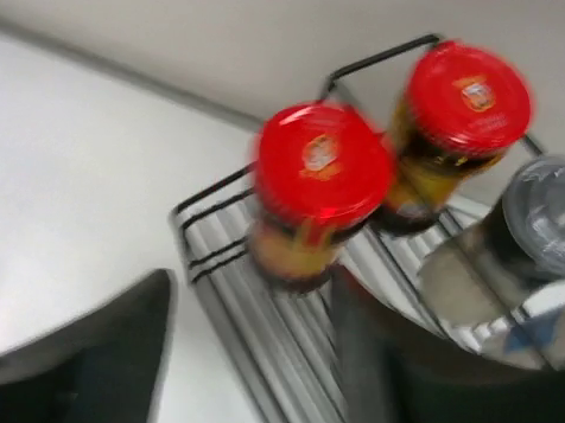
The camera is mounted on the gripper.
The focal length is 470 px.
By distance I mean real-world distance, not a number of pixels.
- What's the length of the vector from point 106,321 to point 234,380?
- 35.8 cm
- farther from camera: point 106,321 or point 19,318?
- point 19,318
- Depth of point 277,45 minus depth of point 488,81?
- 22.5 cm
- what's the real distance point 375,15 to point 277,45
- 10.7 cm
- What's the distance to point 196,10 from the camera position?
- 46.6 cm
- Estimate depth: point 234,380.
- 42.9 cm
